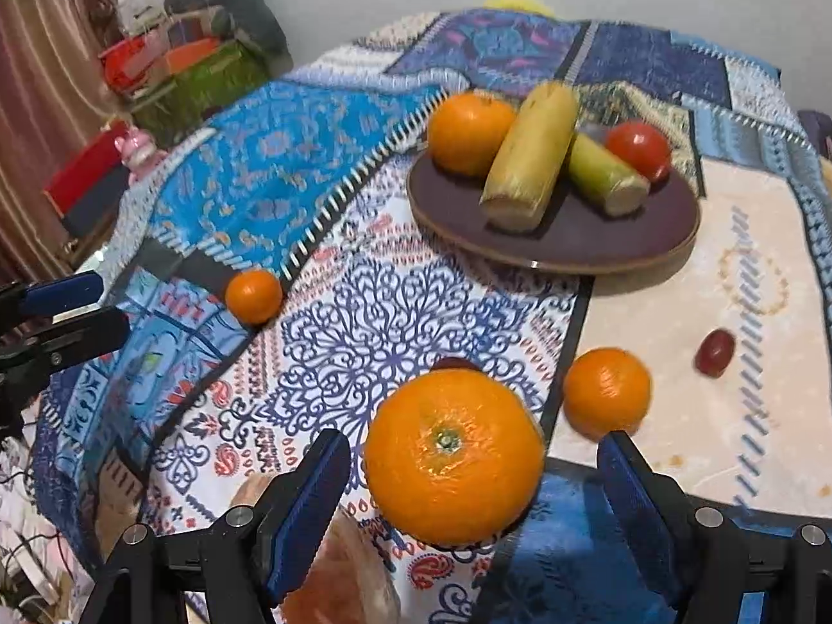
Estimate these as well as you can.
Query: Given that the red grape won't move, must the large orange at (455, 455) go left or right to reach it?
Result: right
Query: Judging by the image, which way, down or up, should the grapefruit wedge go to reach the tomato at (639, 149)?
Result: up
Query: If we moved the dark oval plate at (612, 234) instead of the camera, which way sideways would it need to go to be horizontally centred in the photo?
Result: left
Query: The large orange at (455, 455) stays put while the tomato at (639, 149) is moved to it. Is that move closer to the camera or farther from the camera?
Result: closer
